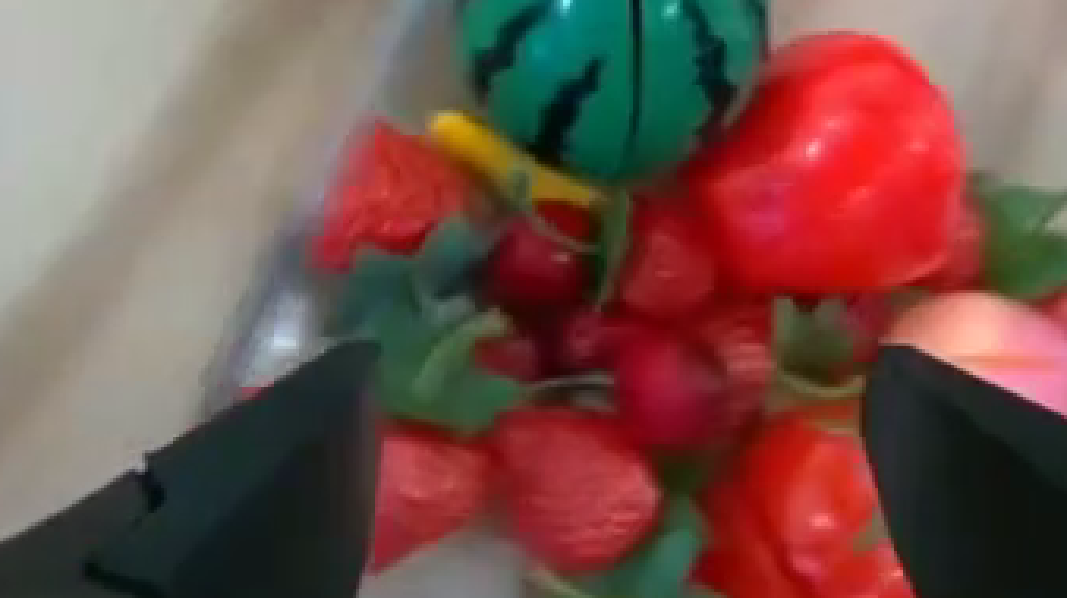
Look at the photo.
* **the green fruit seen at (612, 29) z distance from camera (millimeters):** 169
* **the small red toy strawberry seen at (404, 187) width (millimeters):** 20
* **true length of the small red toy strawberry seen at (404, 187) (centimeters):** 3.0
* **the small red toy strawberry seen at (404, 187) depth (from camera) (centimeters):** 18.0
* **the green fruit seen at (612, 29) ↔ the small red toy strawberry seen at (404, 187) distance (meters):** 0.046
